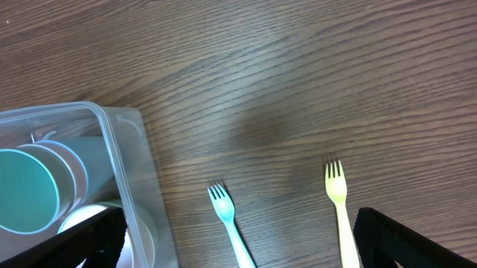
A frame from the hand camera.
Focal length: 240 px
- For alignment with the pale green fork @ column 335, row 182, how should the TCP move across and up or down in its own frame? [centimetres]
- 12.3 centimetres to the right, 11.0 centimetres down
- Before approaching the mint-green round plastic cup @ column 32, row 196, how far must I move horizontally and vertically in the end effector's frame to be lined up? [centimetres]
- 18.1 centimetres to the left, 6.7 centimetres down
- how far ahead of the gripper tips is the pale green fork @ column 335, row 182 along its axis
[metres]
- 0.178 metres
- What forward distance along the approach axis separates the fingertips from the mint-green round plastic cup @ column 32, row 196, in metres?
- 0.096 metres
